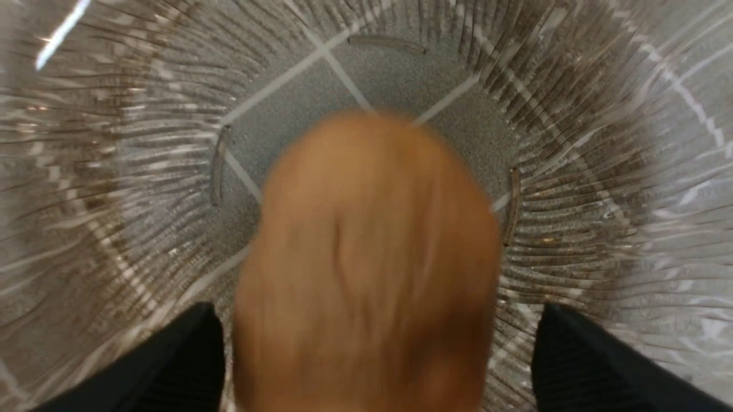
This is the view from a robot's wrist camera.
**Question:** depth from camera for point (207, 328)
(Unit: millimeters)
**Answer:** 106 mm

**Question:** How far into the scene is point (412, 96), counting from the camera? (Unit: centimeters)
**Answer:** 17.6 cm

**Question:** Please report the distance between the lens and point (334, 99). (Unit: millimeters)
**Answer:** 171 mm

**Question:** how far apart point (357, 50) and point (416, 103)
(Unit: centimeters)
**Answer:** 2.7 cm

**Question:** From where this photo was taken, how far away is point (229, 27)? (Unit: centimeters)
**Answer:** 16.7 cm

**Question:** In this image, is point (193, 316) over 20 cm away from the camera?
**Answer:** no

